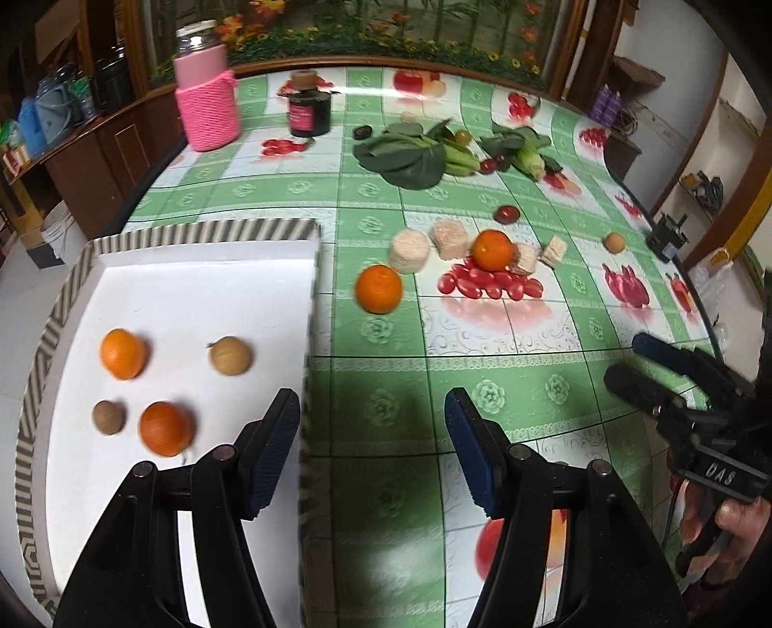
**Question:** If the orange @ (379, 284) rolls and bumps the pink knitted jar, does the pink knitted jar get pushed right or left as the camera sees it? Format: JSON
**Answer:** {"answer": "left"}

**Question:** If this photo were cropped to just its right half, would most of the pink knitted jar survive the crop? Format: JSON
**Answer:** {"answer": "no"}

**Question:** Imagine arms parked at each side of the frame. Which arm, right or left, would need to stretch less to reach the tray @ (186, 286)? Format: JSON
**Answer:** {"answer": "left"}

